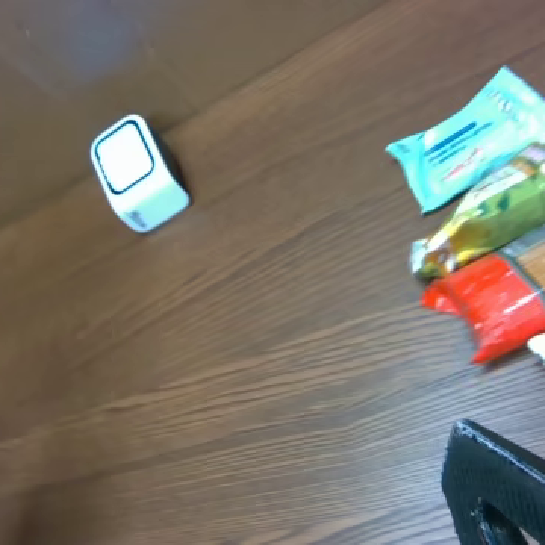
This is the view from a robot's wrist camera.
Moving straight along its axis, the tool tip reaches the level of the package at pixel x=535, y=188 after thirty centimetres.
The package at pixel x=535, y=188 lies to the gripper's right.
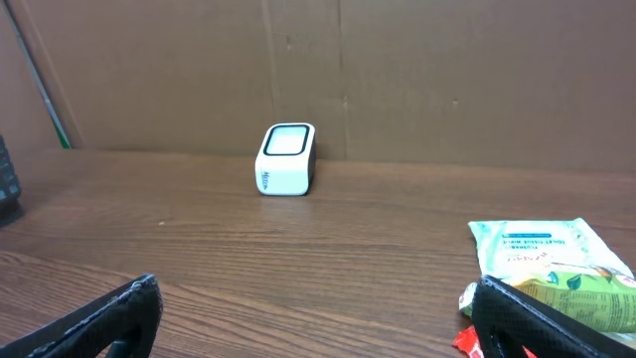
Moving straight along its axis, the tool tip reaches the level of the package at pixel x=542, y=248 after twenty-one centimetres.
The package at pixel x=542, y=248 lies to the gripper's right.
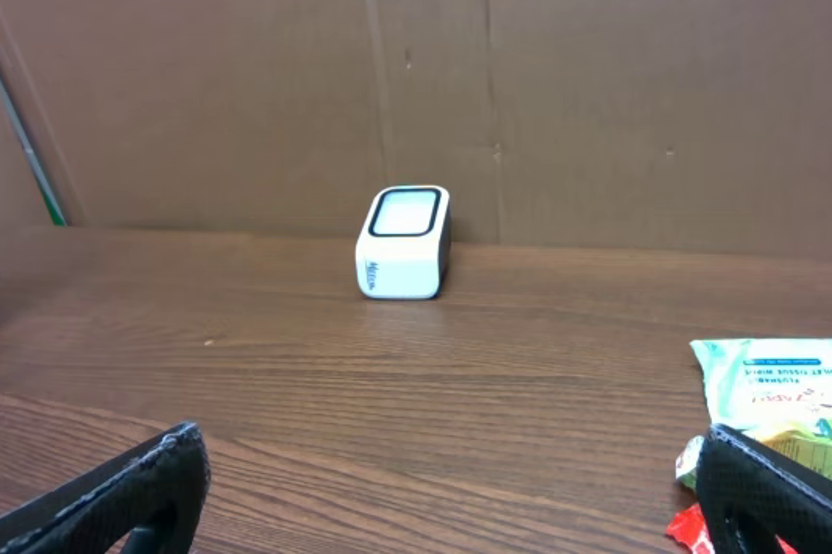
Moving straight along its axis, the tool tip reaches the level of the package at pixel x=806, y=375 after twenty-one centimetres.
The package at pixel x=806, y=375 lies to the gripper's right.
